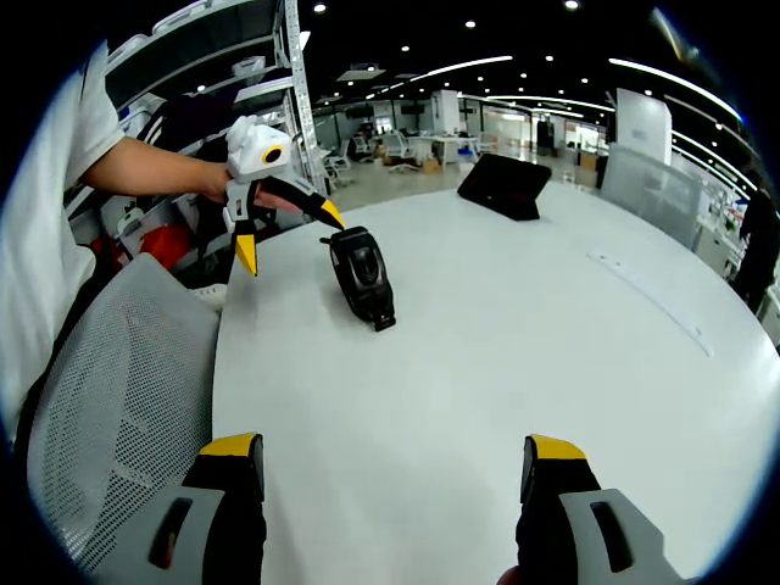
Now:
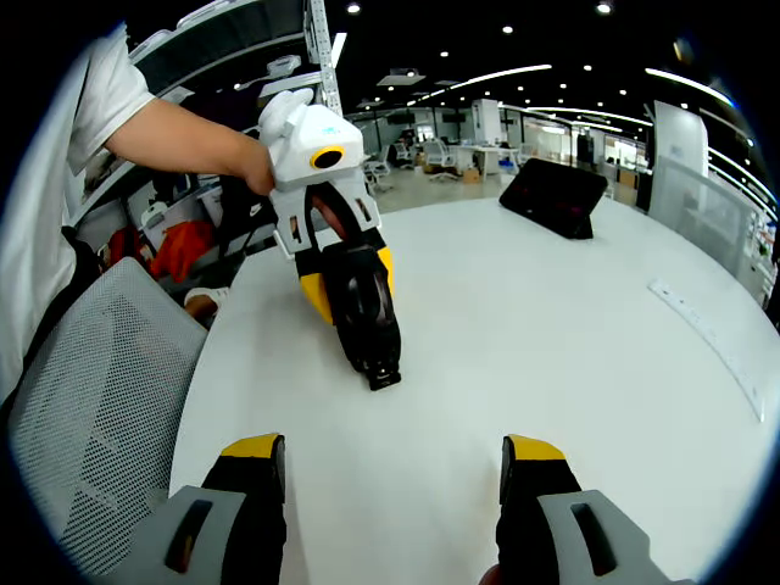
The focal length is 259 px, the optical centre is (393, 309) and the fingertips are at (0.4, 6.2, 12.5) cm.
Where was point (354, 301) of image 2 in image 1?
[362, 266]
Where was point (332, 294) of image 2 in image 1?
[339, 266]
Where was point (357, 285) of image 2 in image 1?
[365, 255]
